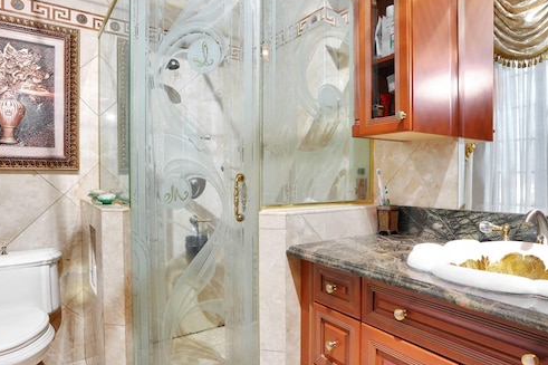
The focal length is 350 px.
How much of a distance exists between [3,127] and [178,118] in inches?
47.8

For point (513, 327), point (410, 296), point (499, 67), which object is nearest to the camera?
point (513, 327)

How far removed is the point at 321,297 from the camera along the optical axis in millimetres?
1255

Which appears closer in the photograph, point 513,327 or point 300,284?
point 513,327

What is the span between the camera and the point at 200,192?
1.44 meters

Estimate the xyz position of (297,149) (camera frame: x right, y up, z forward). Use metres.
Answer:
(0.10, 0.14, 1.49)

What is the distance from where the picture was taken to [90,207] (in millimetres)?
1853

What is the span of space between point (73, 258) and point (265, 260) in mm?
1483

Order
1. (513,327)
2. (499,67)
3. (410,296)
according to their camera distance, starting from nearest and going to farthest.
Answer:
(513,327) → (410,296) → (499,67)

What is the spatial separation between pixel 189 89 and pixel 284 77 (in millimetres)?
393

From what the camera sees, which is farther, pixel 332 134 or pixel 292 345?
pixel 332 134

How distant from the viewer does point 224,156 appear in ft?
4.64

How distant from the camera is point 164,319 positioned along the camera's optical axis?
1.47 m

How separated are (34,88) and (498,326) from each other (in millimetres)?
2449

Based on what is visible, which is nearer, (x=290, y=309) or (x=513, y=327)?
(x=513, y=327)

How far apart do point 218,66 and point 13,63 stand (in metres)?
1.38

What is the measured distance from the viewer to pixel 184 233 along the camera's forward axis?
145 centimetres

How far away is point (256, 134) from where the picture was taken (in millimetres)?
1388

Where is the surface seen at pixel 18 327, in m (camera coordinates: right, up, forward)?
(-1.16, -0.66, 1.60)

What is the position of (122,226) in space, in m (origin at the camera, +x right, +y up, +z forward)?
(-0.63, -0.18, 1.47)

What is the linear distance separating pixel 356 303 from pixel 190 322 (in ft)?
2.43

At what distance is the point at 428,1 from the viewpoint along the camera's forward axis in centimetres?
127

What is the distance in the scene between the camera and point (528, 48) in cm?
121
